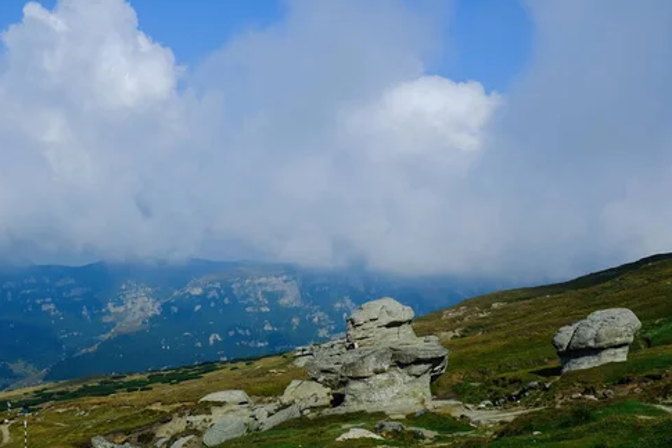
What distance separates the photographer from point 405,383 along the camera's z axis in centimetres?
7441

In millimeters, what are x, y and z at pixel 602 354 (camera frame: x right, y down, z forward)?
(32962, 16210, 76645)

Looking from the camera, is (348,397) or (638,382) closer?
(638,382)

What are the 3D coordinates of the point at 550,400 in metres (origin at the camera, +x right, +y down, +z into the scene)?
(22.67, 18.65, 65.13)

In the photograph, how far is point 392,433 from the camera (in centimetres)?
5496

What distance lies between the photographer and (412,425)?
60.6 meters

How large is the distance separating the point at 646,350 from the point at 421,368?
99.2 feet

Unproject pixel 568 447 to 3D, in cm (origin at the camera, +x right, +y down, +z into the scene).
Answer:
(1302, 1252, 3455)

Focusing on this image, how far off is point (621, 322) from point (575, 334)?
18.1 feet

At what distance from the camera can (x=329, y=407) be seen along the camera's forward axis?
79457 millimetres

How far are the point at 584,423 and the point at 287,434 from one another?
103 feet

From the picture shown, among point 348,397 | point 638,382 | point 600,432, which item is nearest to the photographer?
point 600,432

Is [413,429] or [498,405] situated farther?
[498,405]

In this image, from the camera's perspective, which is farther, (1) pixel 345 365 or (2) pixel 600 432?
(1) pixel 345 365

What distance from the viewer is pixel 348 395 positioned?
7516 cm

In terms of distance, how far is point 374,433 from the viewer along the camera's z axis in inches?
2190

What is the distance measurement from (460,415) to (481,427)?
6.13 m

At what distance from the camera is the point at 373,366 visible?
73.8 meters

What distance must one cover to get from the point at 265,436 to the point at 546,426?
31.9 metres

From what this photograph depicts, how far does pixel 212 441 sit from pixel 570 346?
4606 cm

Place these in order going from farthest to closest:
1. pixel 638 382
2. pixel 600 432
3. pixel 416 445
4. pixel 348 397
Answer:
pixel 348 397 → pixel 638 382 → pixel 416 445 → pixel 600 432

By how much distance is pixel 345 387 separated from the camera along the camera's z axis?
250 ft

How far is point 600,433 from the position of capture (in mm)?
36720
